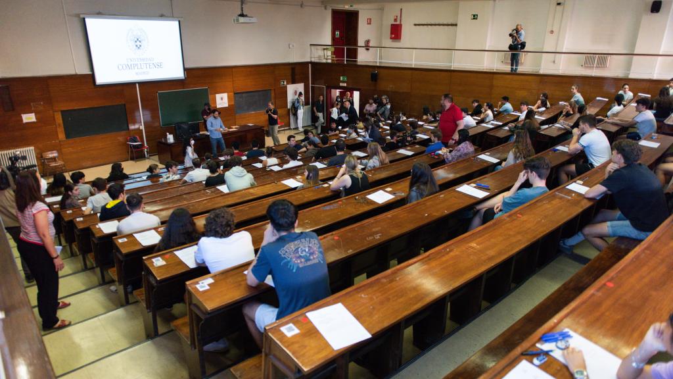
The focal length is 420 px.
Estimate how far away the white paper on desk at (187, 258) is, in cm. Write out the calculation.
Opposite edges: (173, 252), (195, 252)
Actual size ≈ 18.0 cm
Apparent size = 195 - 173 = 22 px
Depth = focal length · actual size / apparent size = 420 · 18.0 / 22 = 343.6 cm
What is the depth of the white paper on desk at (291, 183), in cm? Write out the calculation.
Opposite edges: (281, 181), (303, 184)
Actual size ≈ 31.1 cm
Apparent size = √((303 - 281)² + (184 - 181)²) = 22 px
Depth = focal length · actual size / apparent size = 420 · 31.1 / 22 = 593.7 cm
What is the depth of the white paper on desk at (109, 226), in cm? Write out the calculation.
Opposite edges: (97, 226), (119, 222)
Actual size ≈ 23.6 cm
Apparent size = √((119 - 97)² + (226 - 222)²) = 22 px
Depth = focal length · actual size / apparent size = 420 · 23.6 / 22 = 450.5 cm
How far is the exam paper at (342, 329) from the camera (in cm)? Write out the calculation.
Opposite edges: (305, 314), (371, 336)
Actual size ≈ 36.8 cm
Apparent size = √((371 - 305)² + (336 - 314)²) = 70 px
Depth = focal length · actual size / apparent size = 420 · 36.8 / 70 = 220.8 cm
